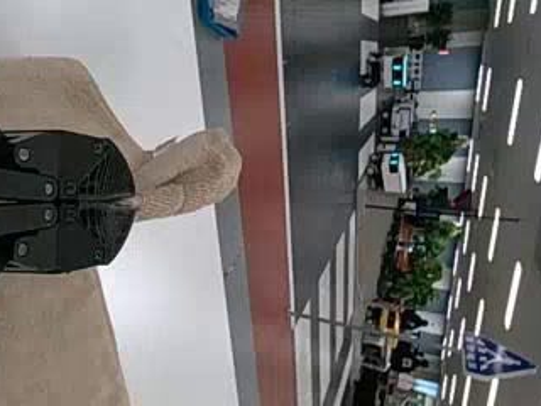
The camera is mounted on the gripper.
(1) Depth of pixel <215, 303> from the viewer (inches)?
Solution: Approx. 26.0 in
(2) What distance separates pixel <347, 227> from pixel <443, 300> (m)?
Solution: Approx. 8.686 m
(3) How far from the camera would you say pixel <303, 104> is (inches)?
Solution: Approx. 143.7 in
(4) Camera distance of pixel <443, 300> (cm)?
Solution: Approx. 1272.3 cm
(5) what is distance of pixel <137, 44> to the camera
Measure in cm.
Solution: Approx. 43.7 cm
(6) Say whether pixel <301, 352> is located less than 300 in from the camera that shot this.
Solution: Yes
